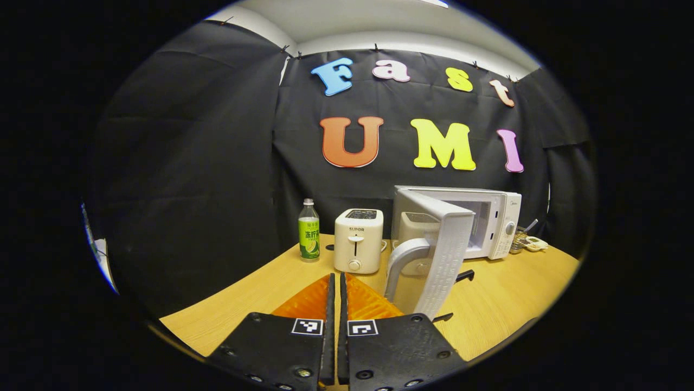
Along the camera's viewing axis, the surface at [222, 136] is 54.4 cm out.
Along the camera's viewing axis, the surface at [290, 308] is 8.4 cm out.
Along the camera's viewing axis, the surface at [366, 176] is 74.9 cm out.
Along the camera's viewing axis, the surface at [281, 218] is 83.3 cm out.
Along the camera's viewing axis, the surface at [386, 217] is 74.0 cm out.
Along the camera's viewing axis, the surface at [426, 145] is 70.1 cm out.
